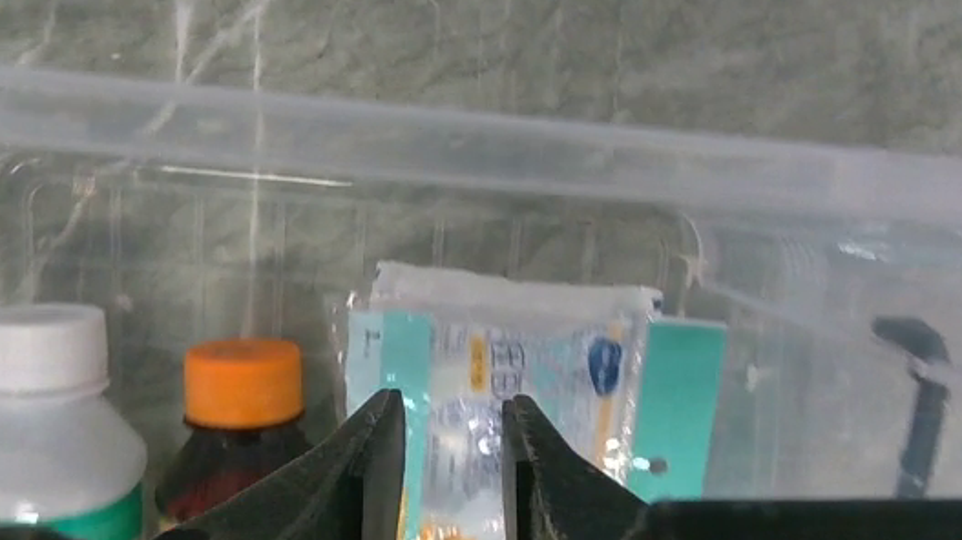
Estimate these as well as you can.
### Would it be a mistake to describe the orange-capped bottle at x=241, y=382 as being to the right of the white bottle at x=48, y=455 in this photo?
no

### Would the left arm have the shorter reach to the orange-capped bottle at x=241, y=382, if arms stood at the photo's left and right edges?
yes

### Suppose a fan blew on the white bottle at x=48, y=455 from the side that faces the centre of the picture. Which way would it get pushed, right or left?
left

